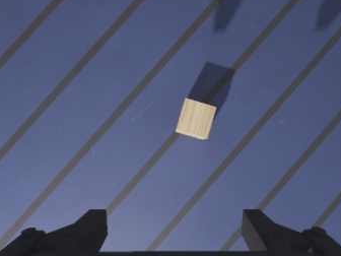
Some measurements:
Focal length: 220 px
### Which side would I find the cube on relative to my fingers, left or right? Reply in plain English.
The cube is positioned to the gripper's right.

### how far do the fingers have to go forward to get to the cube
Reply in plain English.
The approach-axis offset between the TCP and the cube is 7.7 cm.

